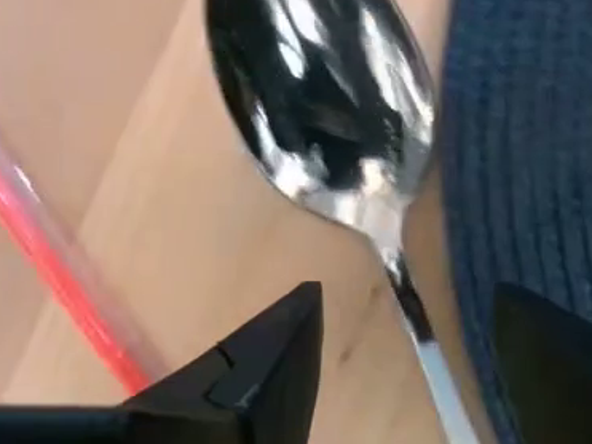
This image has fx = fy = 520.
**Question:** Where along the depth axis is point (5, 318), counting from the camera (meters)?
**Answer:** Estimated at 0.145 meters.

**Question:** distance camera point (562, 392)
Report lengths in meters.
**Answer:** Point (562, 392) sits about 0.066 meters away.

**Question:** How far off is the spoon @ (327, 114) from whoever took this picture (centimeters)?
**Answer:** It's about 11.2 centimeters away.

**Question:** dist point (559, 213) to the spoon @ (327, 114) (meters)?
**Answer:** ~0.058 meters

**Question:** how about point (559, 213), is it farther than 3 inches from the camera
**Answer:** yes

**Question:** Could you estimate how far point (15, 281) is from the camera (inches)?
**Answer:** About 5.6 inches from the camera.

